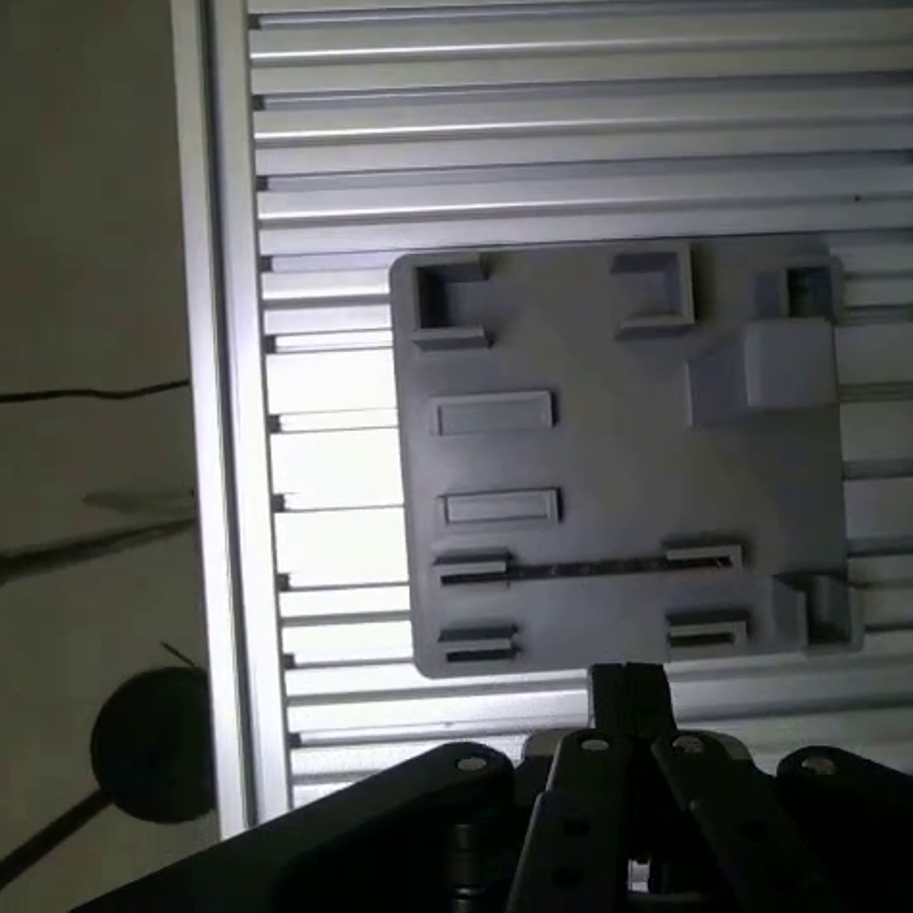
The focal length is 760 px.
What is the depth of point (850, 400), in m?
0.382
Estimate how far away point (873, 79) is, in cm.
37.9
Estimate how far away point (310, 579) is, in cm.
37.7
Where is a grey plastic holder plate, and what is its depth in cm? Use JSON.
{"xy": [621, 421], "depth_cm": 37.1}
